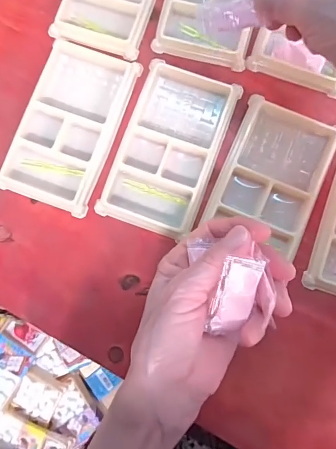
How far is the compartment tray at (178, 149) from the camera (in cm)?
30.8
